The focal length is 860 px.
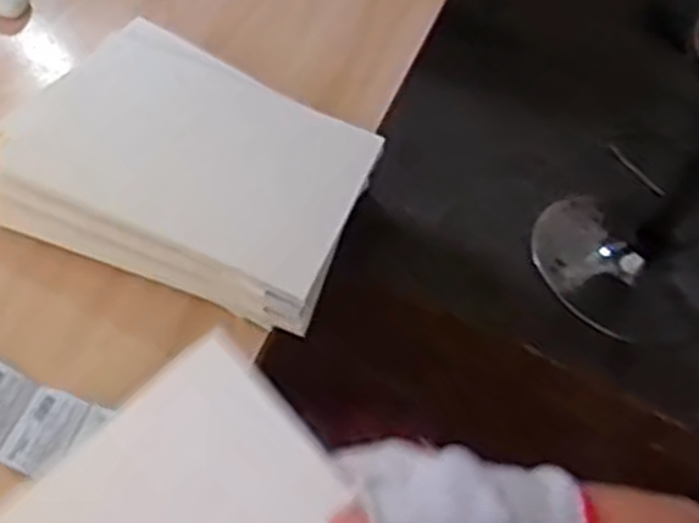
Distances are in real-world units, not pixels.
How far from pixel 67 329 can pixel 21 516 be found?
0.186 meters

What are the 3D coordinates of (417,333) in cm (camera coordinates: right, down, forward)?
(7.9, 8.8, 114.0)

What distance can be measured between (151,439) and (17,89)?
0.423 meters

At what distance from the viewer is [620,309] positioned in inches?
71.53

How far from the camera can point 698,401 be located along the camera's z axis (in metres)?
1.807

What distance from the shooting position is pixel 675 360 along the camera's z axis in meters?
1.811

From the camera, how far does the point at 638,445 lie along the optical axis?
3.632 ft

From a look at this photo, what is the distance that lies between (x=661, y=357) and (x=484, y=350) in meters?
0.800

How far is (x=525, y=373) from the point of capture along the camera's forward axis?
1.120 m

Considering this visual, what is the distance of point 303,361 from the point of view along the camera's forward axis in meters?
1.189

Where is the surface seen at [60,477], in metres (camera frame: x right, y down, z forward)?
(-0.156, 0.117, 0.456)

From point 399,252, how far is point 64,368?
1.170 metres

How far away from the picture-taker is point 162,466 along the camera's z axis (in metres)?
0.455

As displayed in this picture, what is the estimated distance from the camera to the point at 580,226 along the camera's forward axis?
1.963 m

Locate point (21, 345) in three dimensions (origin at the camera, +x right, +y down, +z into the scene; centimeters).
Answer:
(-23.9, 6.3, 60.2)

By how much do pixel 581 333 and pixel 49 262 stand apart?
1355 mm

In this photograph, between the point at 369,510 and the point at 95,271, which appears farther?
the point at 95,271

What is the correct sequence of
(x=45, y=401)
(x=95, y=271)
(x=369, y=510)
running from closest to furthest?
(x=369, y=510)
(x=45, y=401)
(x=95, y=271)

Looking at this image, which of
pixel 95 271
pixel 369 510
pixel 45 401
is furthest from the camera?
pixel 95 271

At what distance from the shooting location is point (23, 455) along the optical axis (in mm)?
541

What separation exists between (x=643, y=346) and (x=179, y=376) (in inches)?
59.06

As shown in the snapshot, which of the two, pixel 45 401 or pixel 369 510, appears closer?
pixel 369 510
